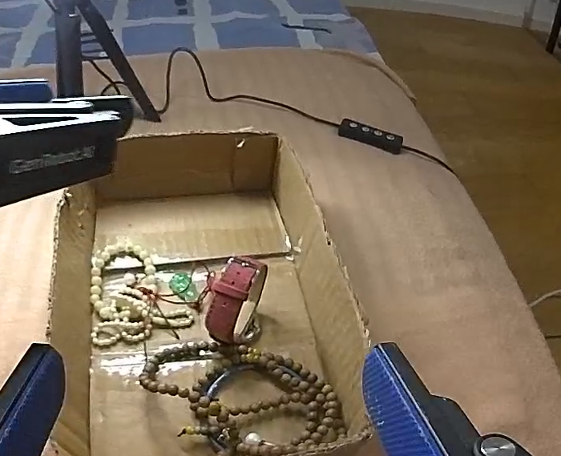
How far is the spot at pixel (395, 99) from me, looking through this camera?
a. 60cm
b. 113cm
-> a. 60cm
How far does the spot at pixel (508, 125) sit from the spot at pixel (395, 99)?
a. 48cm
b. 82cm
-> b. 82cm
For the spot at pixel (182, 284) and the spot at pixel (508, 125), whose distance to the camera is larger?
a. the spot at pixel (508, 125)
b. the spot at pixel (182, 284)
-> a. the spot at pixel (508, 125)
Less than 20cm between the lens and the spot at pixel (391, 317)?
a. Yes
b. No
-> b. No
For this image, determine the depth of the spot at pixel (215, 400).
a. 45cm
b. 29cm
-> b. 29cm
Distance of the spot at pixel (215, 400) relative to the spot at pixel (328, 407)?
a. 7cm
b. 3cm
c. 14cm
d. 2cm
-> a. 7cm
Can you measure the spot at pixel (385, 196) to the spot at pixel (182, 284)?
a. 7cm
b. 21cm
c. 12cm
-> b. 21cm
Range to the spot at pixel (385, 196)?
a. 15cm
b. 46cm
c. 26cm
d. 8cm
-> b. 46cm
